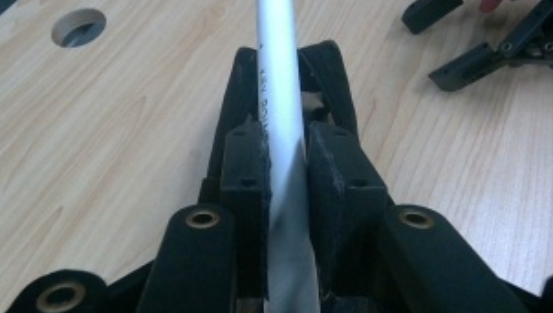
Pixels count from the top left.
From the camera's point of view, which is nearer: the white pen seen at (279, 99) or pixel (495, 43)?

the white pen seen at (279, 99)

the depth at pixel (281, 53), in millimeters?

~111 mm

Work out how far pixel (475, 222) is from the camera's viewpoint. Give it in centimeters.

~23.9 cm

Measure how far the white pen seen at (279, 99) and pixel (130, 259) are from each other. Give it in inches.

~6.9 in

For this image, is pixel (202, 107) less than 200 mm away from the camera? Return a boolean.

false

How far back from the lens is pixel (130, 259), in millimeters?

~233 mm

